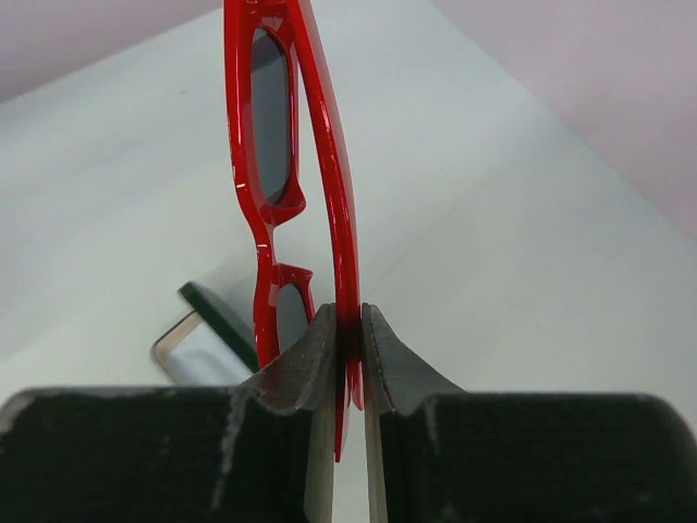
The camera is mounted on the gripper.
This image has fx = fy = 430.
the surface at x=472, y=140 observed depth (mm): 527
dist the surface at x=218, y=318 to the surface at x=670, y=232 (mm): 518
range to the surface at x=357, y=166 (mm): 500
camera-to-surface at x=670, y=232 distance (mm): 501
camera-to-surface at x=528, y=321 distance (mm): 447
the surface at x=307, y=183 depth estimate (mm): 486
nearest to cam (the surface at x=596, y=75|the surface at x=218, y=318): surface at x=218, y=318
